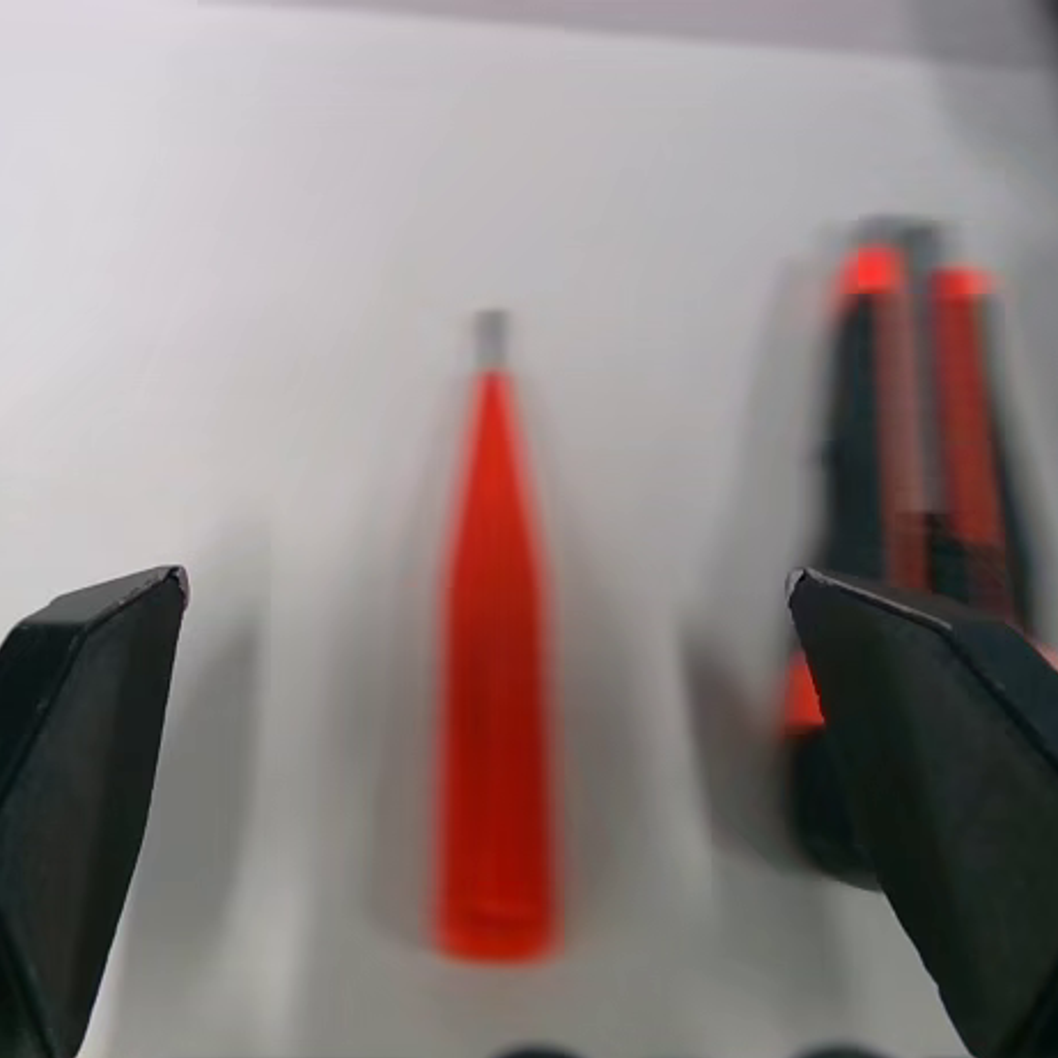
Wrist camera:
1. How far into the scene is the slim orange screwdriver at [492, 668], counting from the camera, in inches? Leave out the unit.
5.3
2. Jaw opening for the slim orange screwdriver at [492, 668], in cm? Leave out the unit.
1.5
